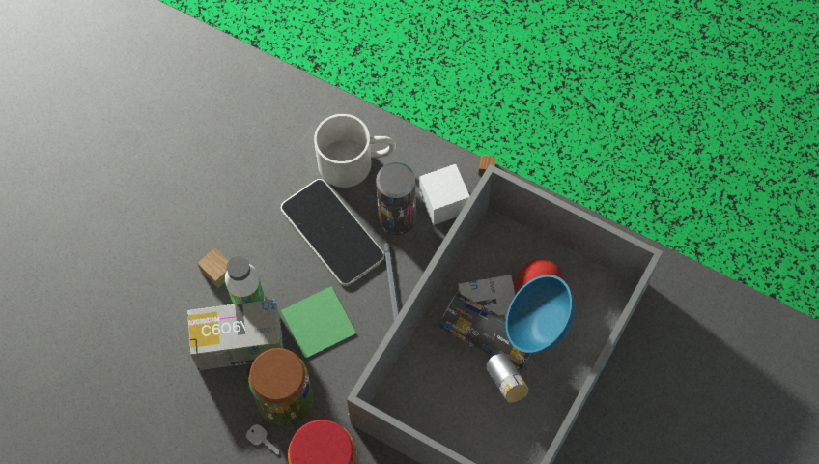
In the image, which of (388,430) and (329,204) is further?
(329,204)

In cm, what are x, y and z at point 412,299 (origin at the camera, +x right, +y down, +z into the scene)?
(0.4, 8.7, 177.2)

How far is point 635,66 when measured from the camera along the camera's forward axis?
10.009 ft

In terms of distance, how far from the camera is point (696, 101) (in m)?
3.015

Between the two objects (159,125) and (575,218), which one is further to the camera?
(159,125)

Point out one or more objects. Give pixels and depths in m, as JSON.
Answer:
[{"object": "jar", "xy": [281, 387], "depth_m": 1.729}]

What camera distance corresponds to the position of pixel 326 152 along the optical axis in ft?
6.516

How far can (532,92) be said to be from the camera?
3026 mm

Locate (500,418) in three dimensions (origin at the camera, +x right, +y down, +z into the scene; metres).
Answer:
(0.123, 0.250, 1.830)

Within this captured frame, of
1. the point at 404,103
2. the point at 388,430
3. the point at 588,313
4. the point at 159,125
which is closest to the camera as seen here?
the point at 388,430

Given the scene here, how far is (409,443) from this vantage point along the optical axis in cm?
174.1

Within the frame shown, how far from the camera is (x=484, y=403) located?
1837 mm

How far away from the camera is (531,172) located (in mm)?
2948

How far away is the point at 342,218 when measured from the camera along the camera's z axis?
1940mm

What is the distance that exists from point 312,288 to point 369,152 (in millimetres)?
209

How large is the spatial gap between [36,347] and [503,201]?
678 millimetres

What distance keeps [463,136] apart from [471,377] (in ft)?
3.945

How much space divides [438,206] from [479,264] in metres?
0.102
